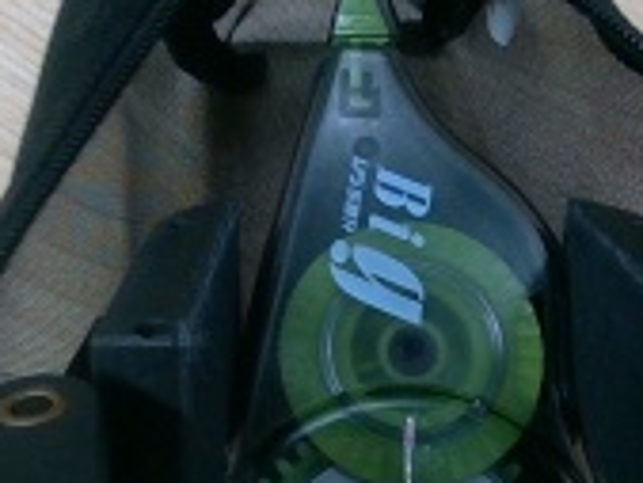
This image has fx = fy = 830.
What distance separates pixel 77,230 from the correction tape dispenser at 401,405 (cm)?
10.9 centimetres
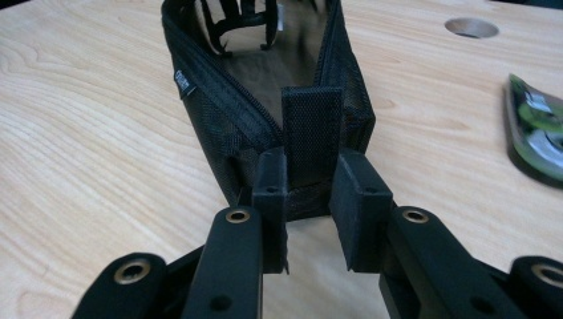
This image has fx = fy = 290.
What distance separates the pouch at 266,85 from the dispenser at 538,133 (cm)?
18.2 centimetres
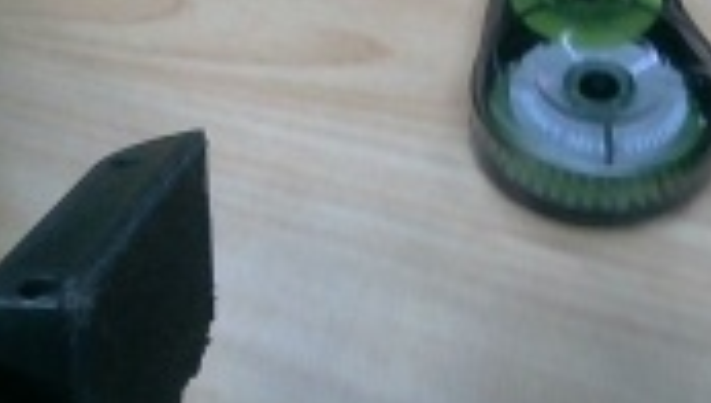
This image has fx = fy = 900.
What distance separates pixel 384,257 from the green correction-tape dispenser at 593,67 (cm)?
5.3 centimetres
